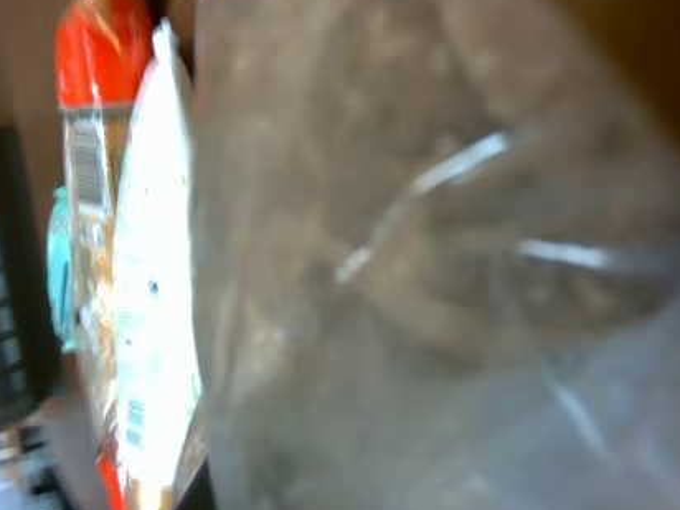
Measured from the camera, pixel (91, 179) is 0.237m away.
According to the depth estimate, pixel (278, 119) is 0.179m from the camera.
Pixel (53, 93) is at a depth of 0.409m.
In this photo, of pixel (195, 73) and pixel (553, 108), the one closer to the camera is pixel (553, 108).
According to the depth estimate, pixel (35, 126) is 0.486m from the camera.
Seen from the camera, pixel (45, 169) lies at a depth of 0.477m.
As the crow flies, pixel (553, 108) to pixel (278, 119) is 0.094m.
